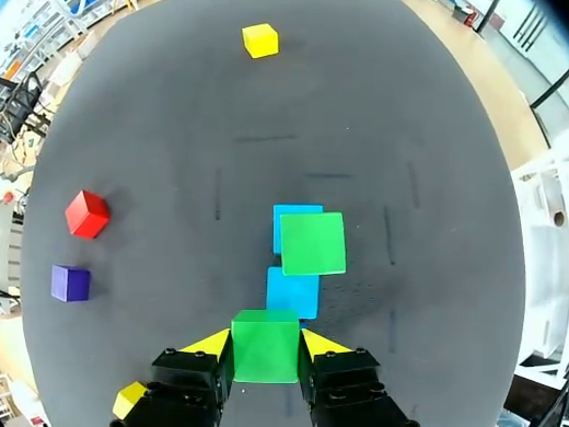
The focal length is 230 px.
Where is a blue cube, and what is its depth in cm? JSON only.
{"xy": [294, 293], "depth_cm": 13.1}
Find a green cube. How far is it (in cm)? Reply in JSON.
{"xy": [312, 237], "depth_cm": 10.5}
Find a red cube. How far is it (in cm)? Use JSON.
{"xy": [88, 211], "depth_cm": 14.6}
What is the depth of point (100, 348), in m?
0.162
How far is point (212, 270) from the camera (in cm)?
16.5
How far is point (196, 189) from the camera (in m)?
0.173
